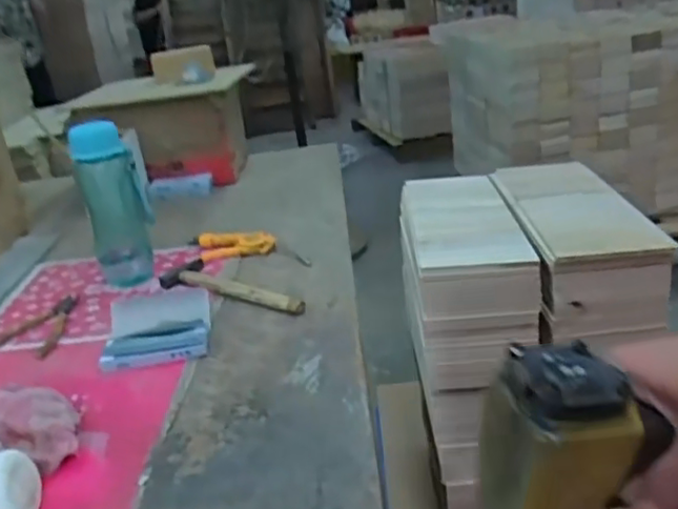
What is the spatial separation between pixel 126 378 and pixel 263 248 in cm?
35.1

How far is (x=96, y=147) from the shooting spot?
36.04 inches

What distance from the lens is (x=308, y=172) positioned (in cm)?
131.0

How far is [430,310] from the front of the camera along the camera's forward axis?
582 mm

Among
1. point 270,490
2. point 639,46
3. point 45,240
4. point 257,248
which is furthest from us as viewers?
point 639,46

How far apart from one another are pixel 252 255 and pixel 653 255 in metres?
0.630

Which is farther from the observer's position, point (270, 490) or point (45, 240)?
point (45, 240)

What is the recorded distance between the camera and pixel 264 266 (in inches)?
40.48

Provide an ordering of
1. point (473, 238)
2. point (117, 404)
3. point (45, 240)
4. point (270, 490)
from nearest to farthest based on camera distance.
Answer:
point (270, 490), point (473, 238), point (117, 404), point (45, 240)

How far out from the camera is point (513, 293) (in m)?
0.576

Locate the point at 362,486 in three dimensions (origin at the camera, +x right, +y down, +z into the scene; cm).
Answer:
(1.9, 19.0, 54.5)

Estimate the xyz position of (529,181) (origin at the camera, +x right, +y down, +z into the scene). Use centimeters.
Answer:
(21.1, -8.1, 73.9)

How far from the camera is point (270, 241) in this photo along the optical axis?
1048 millimetres

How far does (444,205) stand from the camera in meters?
0.724

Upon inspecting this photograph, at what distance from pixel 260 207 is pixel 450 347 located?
2.403ft

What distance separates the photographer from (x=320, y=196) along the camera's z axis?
122.1 centimetres

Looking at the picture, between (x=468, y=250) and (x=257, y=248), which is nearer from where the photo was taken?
(x=468, y=250)

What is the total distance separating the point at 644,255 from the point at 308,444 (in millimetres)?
333

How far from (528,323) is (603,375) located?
0.902 ft

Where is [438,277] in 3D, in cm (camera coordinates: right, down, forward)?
(8.6, 1.9, 57.2)

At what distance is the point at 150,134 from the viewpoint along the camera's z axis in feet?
4.361

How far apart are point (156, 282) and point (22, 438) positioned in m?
0.345

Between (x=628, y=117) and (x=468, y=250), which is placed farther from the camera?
(x=628, y=117)
